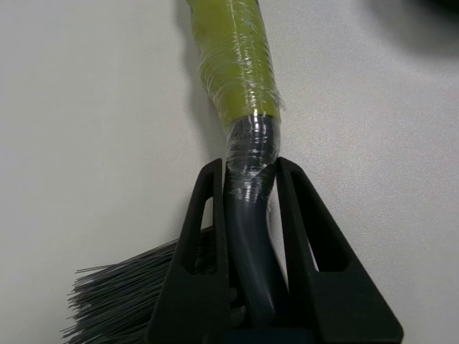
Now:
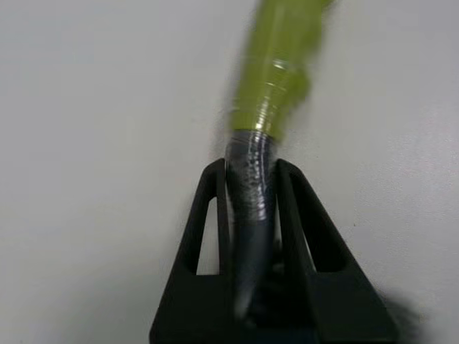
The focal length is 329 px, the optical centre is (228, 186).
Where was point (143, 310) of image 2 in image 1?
out of view
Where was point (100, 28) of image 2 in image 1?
out of view
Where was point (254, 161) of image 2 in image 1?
moved
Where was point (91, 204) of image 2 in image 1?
out of view
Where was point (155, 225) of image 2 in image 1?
out of view
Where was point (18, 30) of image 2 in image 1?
out of view
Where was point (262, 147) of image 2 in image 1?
moved
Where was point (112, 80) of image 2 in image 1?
out of view
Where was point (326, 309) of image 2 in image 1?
on the gripper
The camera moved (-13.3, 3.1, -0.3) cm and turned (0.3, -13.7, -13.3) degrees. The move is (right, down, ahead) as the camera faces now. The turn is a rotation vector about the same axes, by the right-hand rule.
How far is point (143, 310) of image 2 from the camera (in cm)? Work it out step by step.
Match in image 1: out of view, so can't triangulate
Depth ≈ 14.2 cm
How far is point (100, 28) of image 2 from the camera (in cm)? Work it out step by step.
Match in image 1: out of view, so can't triangulate
Depth ≈ 16.5 cm
